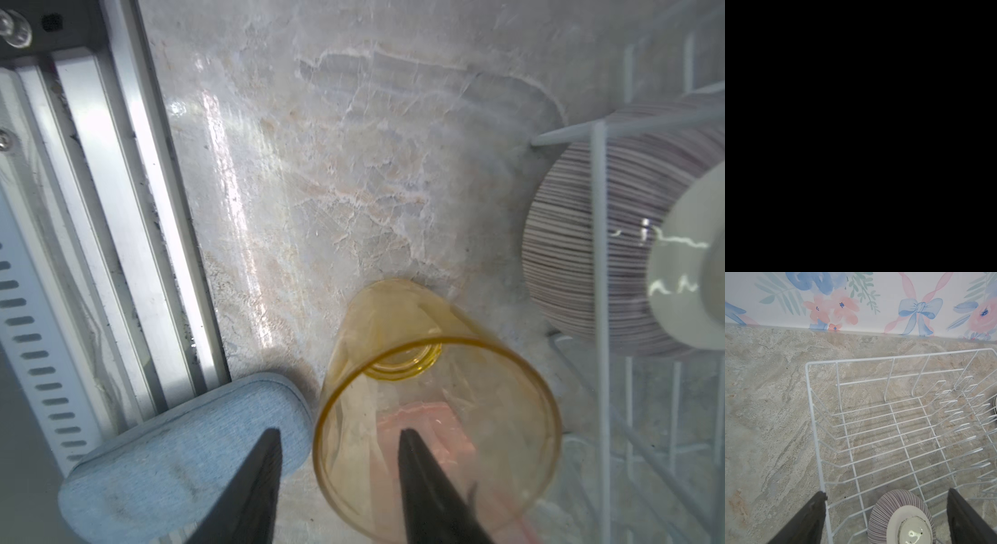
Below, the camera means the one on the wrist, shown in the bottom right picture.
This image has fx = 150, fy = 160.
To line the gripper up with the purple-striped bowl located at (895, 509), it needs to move 0.020 m to the right.
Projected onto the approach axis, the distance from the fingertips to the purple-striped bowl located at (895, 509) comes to 0.083 m.
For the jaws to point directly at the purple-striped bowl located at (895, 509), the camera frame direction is down.
